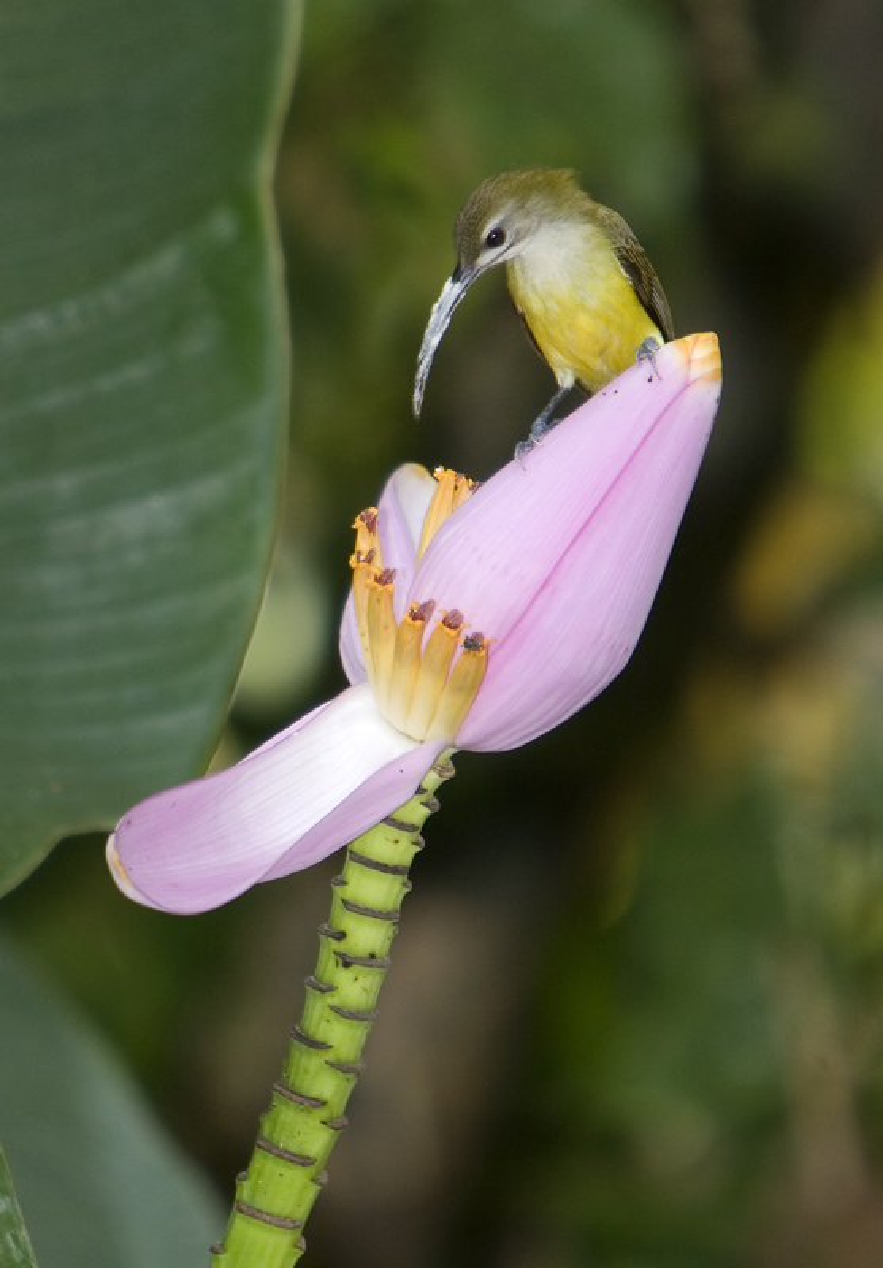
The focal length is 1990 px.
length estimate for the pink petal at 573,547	4.3 inches.
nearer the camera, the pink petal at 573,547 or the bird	The pink petal.
